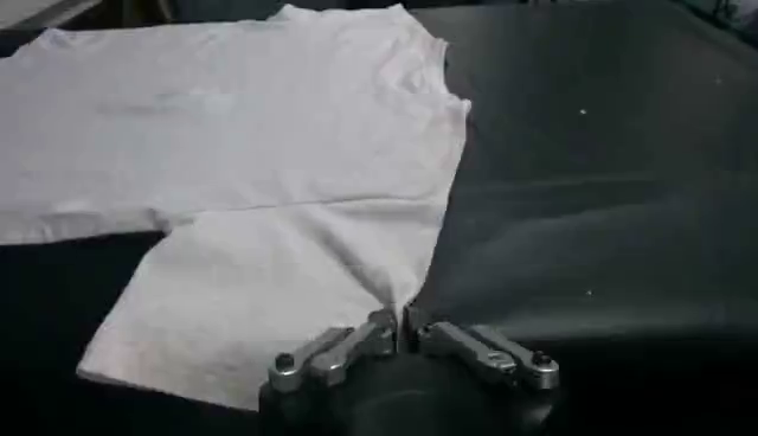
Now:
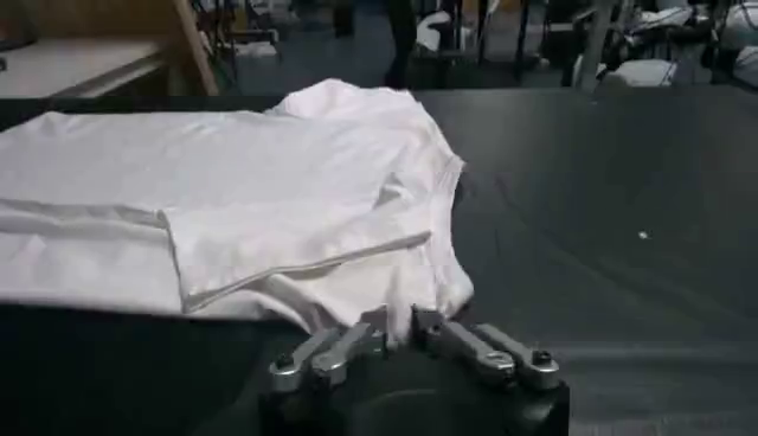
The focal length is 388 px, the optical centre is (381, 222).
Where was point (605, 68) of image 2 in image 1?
out of view
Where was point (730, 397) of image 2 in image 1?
[625, 198]
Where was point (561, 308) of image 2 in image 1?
[522, 160]
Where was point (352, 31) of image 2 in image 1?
out of view
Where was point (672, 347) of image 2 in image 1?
[594, 176]
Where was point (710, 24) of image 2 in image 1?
out of view
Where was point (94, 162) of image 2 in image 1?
[103, 78]
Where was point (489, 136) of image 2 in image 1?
[460, 46]
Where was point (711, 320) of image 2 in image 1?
[620, 160]
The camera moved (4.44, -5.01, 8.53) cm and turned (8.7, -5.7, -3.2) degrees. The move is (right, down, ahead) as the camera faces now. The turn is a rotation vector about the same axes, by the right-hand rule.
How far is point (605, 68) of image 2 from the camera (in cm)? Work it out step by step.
Same point in image 1: out of view, so can't triangulate
Depth by eye ≈ 171.5 cm
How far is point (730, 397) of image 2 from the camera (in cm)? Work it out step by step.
Same point in image 1: (625, 198)
Lens distortion: small
Corrected for the turn = (625, 198) rotated by (-8.7, 5.7, 3.2) degrees = (683, 273)
Shift in y = 273 - 397 = -124 px
Pixels from centre = 273 - 222 = 51 px
Depth = (focal length × move down - pixels from centre × move ahead) / shift = (388 × (-5.01) - 51 × 8.53) / (-124) = (-1943.88 - 435.03) / (-124) = -2378.91 / (-124) = 19.2 cm
